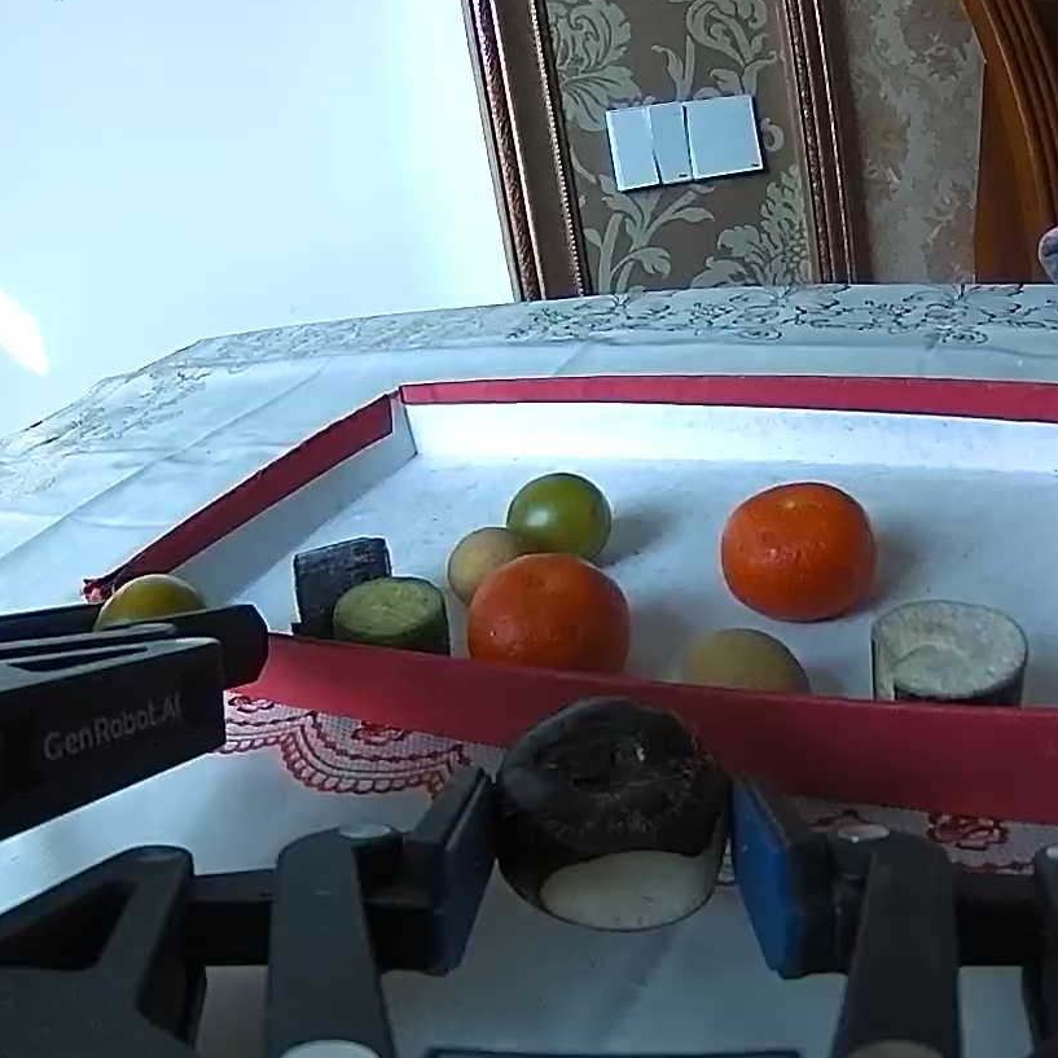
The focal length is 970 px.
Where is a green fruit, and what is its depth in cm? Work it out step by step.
Location: (558, 514)
Edges: (510, 505), (612, 521)
Size in the image = sqrt((612 - 510)**2 + (521 - 505)**2) = 103 px
Actual size ~ 3.4 cm
Distance = focal length * actual size / size in the image = 970 * 3.4 / 103 = 32.0 cm
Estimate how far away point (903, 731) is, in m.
0.187
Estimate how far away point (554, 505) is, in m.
0.311
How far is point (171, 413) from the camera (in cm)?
62.9
